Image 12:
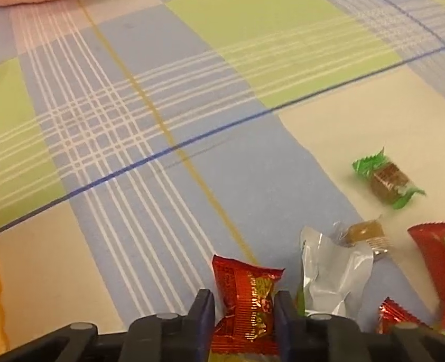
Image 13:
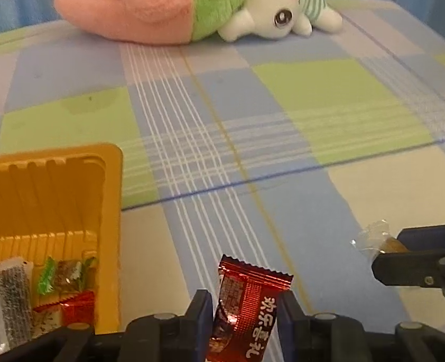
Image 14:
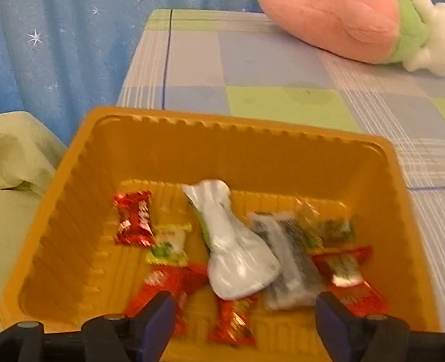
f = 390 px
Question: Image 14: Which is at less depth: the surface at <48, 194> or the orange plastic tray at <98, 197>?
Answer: the surface at <48, 194>

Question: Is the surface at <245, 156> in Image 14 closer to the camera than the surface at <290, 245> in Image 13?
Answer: no

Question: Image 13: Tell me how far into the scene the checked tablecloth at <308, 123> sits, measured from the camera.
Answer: ~39.2 cm

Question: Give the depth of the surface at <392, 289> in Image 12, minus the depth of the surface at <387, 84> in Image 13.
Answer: -25.7 cm

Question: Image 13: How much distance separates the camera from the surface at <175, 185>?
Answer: ~33.0 cm

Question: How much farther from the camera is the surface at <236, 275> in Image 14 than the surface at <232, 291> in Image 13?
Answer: 11.4 cm

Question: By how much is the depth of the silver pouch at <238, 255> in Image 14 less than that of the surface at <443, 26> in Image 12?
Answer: 8.1 cm

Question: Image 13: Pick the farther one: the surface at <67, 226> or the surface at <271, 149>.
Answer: the surface at <271, 149>

